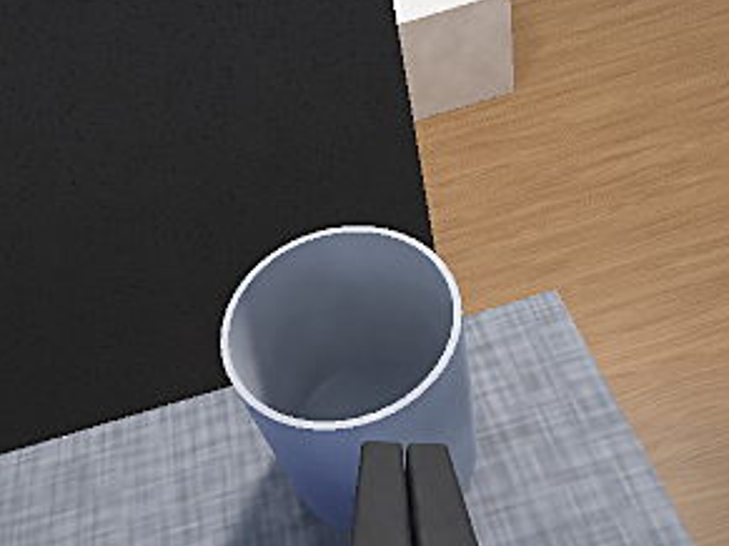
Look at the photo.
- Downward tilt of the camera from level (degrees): 50
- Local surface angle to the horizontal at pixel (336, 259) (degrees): 90
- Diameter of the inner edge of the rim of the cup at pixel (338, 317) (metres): 0.069
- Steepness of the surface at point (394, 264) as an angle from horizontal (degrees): 90
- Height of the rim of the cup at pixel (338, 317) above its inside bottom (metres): 0.077
